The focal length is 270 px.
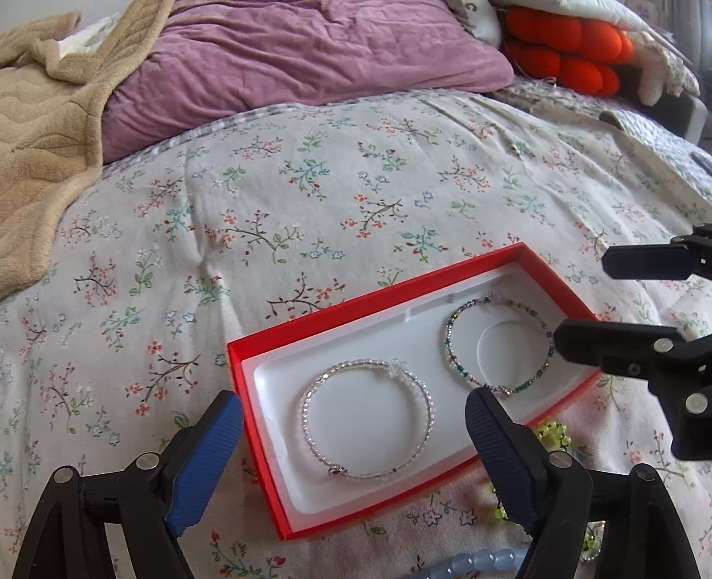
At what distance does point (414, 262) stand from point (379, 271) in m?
0.028

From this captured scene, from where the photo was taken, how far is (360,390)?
5.89 inches

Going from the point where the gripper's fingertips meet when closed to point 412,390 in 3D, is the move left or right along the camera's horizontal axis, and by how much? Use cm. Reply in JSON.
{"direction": "right", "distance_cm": 2.7}

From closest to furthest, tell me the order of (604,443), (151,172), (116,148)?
1. (604,443)
2. (151,172)
3. (116,148)

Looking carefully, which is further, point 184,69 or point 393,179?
point 184,69

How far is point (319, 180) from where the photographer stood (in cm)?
29.0

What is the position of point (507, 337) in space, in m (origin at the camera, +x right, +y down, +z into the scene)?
(0.082, 0.021, 0.164)

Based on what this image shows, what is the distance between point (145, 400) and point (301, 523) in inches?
5.49

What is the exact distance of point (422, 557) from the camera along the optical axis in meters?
0.120

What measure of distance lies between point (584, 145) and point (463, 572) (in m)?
0.494

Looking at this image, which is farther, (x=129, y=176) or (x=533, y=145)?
(x=533, y=145)

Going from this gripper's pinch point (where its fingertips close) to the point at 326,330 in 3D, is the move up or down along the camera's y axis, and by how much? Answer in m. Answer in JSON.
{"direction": "up", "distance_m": 0.019}

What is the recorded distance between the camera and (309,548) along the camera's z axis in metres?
0.128

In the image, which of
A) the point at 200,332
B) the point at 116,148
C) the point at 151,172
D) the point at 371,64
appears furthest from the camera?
the point at 371,64

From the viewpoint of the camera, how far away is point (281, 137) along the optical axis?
322 millimetres

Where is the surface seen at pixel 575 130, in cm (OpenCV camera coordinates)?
(33.1, -25.5, 36.3)

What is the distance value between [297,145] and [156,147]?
0.233 m

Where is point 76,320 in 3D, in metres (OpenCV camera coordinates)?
(-0.266, 0.019, 0.225)

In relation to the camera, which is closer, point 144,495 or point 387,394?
point 144,495

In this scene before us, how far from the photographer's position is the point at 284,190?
11.11 inches

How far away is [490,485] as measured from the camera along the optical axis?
0.142m

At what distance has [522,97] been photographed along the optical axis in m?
0.492

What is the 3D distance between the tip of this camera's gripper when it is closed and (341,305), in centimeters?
4.3

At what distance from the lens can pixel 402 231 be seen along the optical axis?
265 mm

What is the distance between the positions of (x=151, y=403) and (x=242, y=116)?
39.6 cm

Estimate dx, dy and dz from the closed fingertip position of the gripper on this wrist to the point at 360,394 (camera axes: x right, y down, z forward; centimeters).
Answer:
(0.2, 0.9, 1.7)

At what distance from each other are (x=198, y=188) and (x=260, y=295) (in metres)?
0.139
